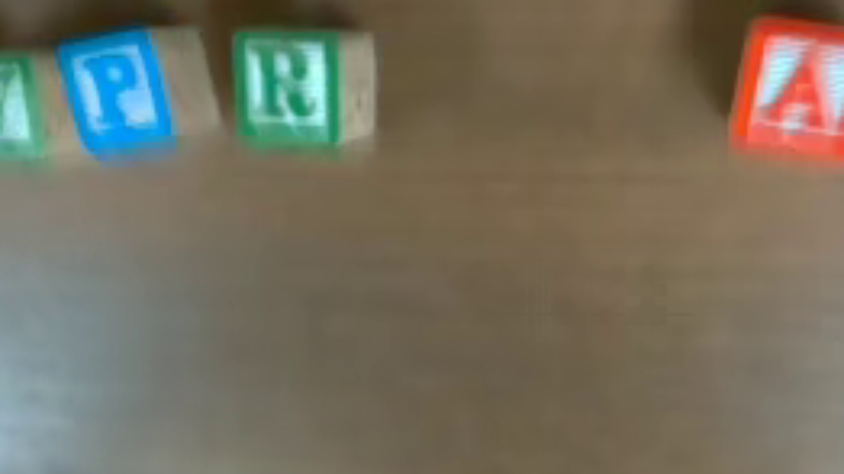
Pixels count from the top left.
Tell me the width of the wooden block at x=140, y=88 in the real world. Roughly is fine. Approximately 4 cm
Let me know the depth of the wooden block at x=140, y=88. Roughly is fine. Approximately 30 cm
